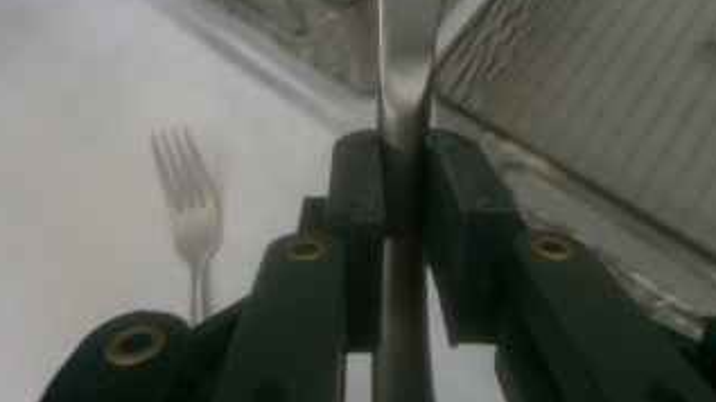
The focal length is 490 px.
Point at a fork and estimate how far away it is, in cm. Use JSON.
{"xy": [190, 202], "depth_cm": 24.1}
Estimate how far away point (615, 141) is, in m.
0.222
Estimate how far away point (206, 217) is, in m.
0.236
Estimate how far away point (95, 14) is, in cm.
30.1
